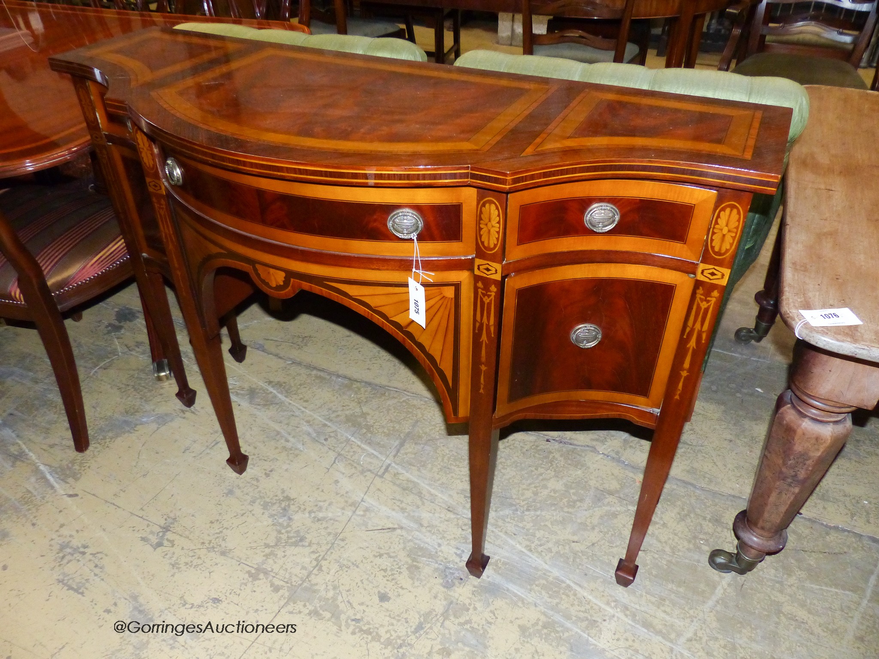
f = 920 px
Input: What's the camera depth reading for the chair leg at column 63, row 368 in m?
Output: 1.99
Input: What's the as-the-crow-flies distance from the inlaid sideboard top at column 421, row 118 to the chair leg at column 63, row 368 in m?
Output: 1.04
